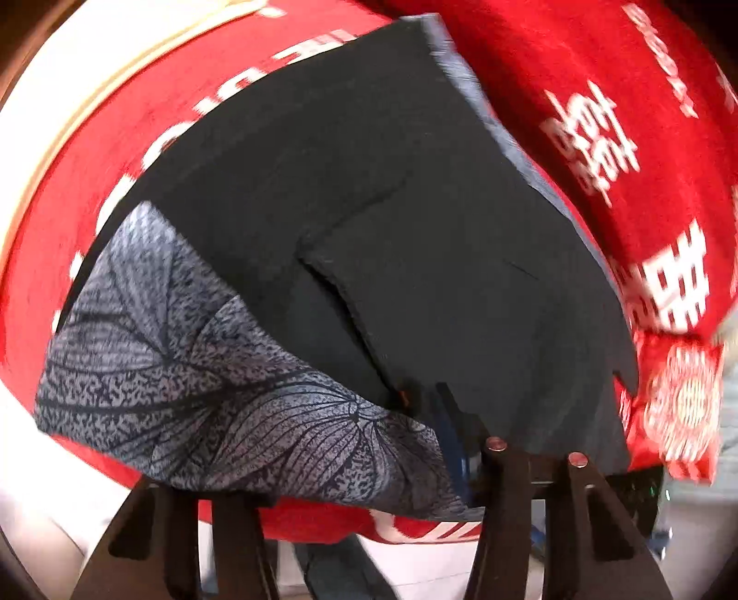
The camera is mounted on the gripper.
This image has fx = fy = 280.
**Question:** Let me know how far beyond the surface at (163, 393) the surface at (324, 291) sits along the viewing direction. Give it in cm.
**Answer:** 5 centimeters

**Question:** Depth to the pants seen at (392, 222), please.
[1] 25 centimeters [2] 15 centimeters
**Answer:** [2]

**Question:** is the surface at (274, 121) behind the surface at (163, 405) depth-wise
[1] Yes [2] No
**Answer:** [1]

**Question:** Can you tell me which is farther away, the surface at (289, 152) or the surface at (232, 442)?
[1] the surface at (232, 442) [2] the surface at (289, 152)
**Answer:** [2]

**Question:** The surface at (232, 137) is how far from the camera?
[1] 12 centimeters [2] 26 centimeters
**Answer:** [1]

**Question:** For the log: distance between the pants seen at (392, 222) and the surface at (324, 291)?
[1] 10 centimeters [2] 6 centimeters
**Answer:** [2]

